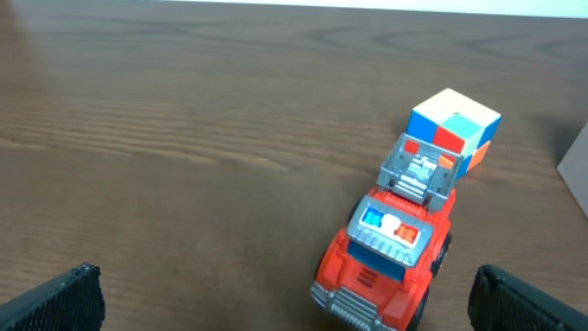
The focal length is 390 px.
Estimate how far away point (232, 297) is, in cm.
24.6
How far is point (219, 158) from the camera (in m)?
0.341
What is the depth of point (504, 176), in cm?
32.0
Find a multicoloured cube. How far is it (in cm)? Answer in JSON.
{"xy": [452, 121], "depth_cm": 29.4}
